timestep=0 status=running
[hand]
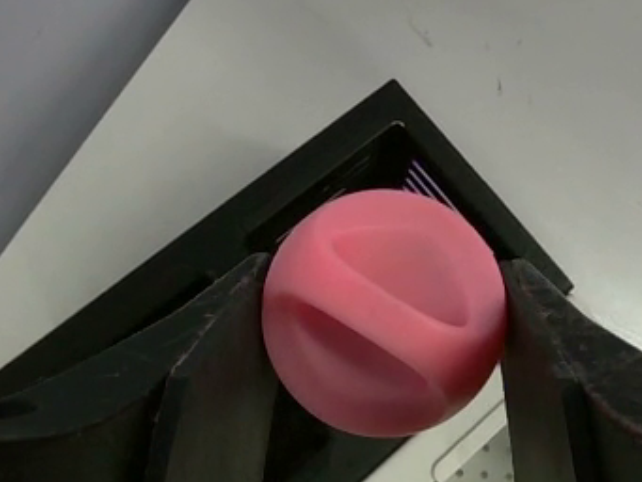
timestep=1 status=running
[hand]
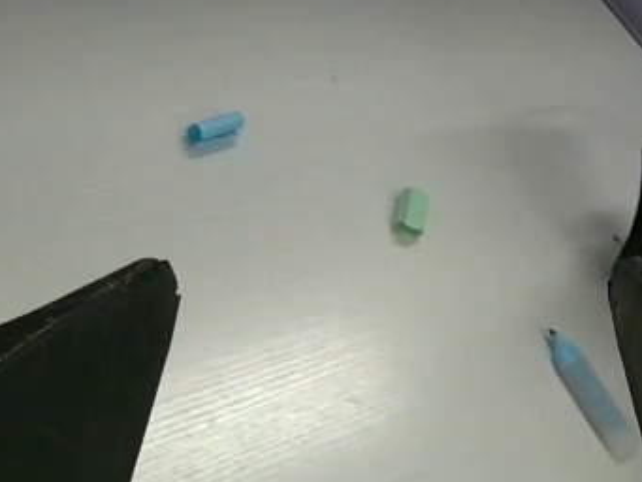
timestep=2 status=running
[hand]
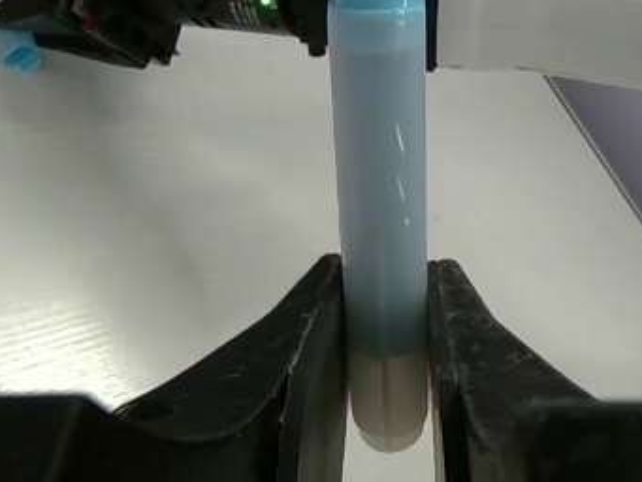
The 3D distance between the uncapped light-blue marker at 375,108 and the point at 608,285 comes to 650 millimeters.
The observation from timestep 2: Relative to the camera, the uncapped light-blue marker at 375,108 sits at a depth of 107 millimeters.
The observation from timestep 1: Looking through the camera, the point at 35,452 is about 106 millimeters away.
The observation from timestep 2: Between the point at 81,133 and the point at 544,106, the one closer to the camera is the point at 81,133.
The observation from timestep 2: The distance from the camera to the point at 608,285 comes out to 694 millimeters.
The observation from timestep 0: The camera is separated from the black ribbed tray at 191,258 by 272 millimeters.
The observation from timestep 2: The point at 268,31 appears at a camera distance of 416 millimeters.
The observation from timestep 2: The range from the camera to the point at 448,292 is 118 millimeters.
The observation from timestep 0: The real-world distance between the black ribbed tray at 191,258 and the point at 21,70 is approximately 163 millimeters.
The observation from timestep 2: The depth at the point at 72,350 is 414 millimeters.
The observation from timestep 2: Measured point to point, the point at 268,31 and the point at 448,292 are 328 millimeters apart.
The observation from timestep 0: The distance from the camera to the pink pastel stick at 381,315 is 114 millimeters.
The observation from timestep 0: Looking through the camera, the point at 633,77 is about 425 millimeters away.
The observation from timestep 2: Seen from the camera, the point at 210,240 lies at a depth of 493 millimeters.
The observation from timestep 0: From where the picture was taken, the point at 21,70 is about 369 millimeters away.
